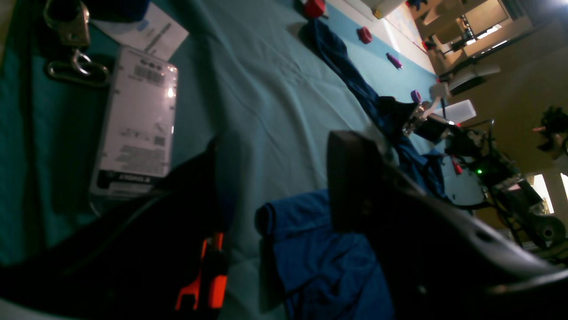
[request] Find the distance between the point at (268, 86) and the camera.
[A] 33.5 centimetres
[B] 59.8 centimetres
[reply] [A]
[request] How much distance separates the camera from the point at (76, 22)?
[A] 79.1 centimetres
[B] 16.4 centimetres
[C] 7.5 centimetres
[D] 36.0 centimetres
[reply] [B]
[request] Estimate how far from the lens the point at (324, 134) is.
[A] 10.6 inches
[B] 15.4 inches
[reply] [B]
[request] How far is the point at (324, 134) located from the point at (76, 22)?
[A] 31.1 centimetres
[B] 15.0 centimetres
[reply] [A]
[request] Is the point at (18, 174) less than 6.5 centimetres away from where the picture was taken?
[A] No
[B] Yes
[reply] [A]
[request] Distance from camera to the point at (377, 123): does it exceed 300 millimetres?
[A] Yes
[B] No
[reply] [A]
